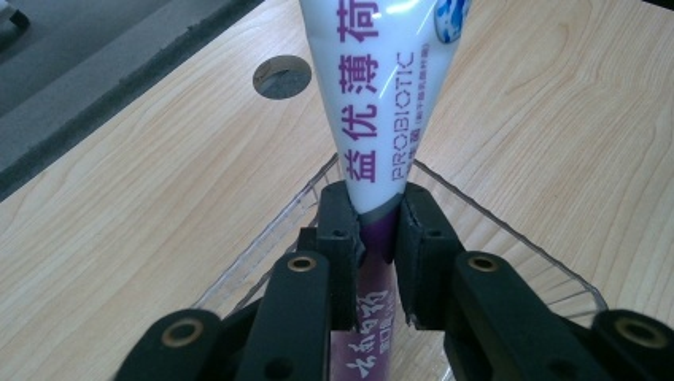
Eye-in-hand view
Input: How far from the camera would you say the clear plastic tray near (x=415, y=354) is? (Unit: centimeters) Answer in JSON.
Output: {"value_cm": 18.4}
